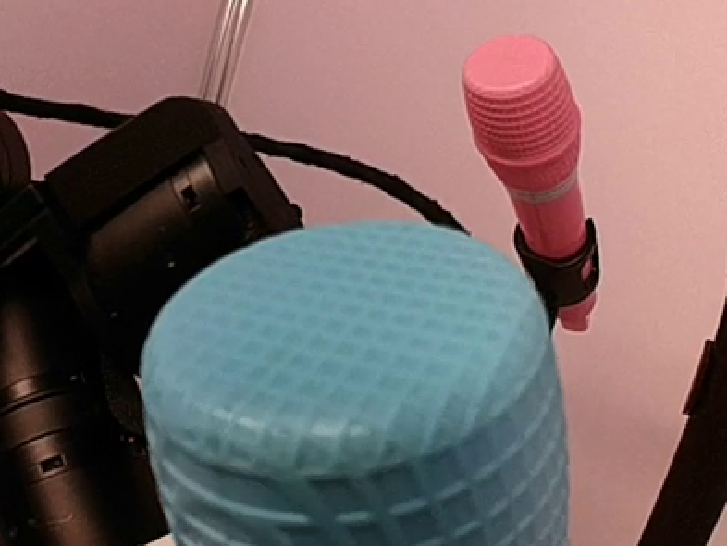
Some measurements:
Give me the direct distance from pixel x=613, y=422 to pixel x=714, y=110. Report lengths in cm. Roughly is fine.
My estimate is 32 cm.

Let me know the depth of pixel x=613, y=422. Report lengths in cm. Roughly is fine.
The camera is 58 cm from pixel x=613, y=422.

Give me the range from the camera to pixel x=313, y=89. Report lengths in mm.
784 mm, roughly.

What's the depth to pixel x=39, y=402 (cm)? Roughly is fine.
Maybe 16 cm.

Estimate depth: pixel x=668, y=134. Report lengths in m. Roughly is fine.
The camera is 0.54 m from pixel x=668, y=134.

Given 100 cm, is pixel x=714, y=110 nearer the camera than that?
Yep.

